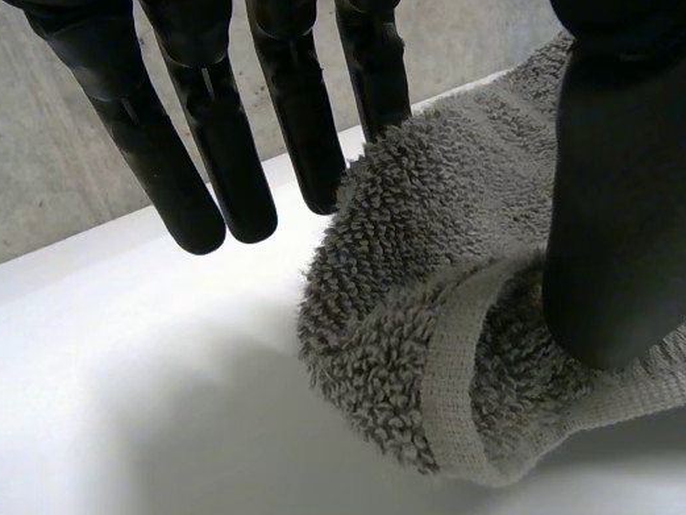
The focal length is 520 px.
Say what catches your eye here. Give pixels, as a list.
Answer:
- flat hem (447, 391)

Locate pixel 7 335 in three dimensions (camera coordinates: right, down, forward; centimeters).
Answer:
(-19.2, 4.5, 29.9)

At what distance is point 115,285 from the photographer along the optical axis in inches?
12.88

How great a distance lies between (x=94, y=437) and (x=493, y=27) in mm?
814

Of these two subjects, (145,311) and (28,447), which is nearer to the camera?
(28,447)

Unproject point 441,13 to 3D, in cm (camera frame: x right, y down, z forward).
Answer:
(14.1, -34.8, 74.2)

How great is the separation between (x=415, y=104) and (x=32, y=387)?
2.026 ft

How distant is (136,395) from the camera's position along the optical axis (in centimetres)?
21.7

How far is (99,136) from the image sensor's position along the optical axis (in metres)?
0.513

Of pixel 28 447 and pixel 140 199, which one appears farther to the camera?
pixel 140 199

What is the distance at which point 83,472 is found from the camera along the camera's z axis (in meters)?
0.182

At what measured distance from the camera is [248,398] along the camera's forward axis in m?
0.206

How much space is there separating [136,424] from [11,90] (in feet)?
1.312

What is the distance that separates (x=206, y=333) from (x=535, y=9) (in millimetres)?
846

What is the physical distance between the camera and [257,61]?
0.592 metres

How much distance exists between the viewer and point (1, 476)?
0.187 meters

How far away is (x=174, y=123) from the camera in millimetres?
553

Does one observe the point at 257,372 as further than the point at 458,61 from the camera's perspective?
No
